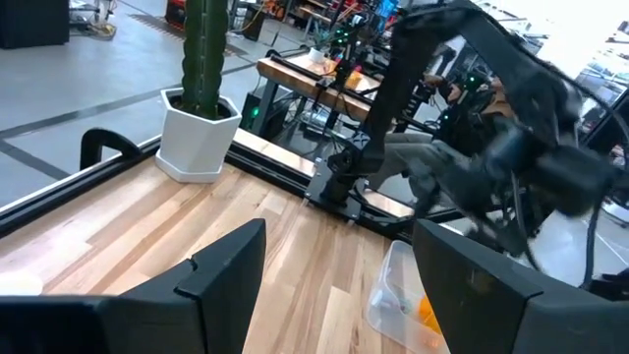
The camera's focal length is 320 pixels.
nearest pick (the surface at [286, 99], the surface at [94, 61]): surface at [286, 99]
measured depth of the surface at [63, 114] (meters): 2.12
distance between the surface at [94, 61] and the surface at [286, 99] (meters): 2.03
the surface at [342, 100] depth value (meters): 1.68
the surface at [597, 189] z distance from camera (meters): 0.37
